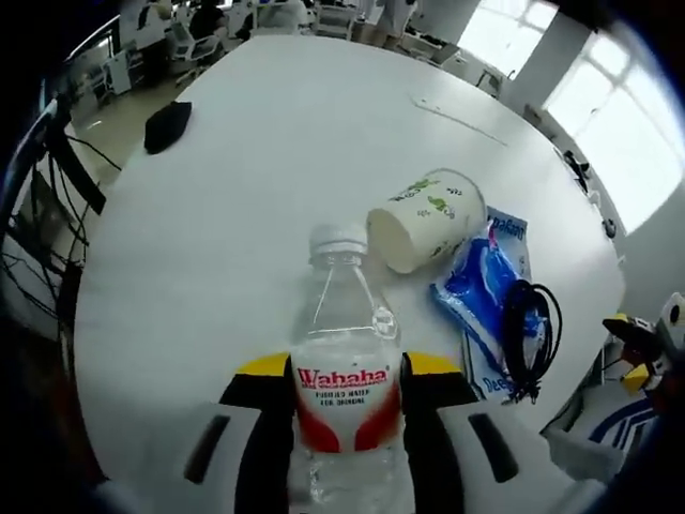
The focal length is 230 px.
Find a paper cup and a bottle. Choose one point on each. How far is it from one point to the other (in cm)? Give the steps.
Paper cup: pixel (439, 213), depth ≈ 14.3 cm
Bottle: pixel (346, 353), depth ≈ 8.6 cm
Difference in the image plane ≈ 9.3 cm
Depth difference = 14.3 - 8.6 = 5.7 cm
Straight-line distance = sqrt(difference in the image plane^2 + depth difference^2) = sqrt(9.3^2 + 5.7^2) = 10.9 cm
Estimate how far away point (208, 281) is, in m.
0.142
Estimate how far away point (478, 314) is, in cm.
16.4
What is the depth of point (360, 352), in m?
0.086
